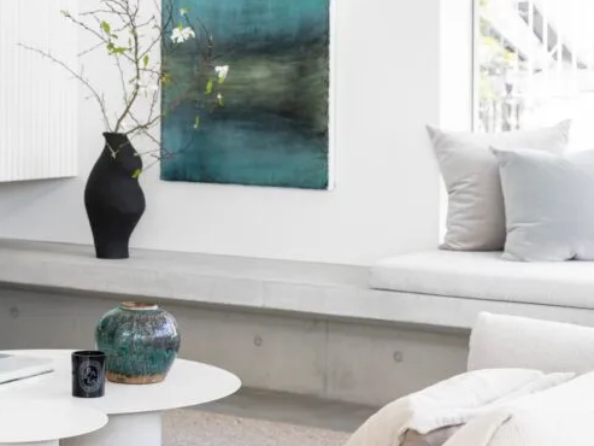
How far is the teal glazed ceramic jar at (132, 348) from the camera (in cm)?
407.4
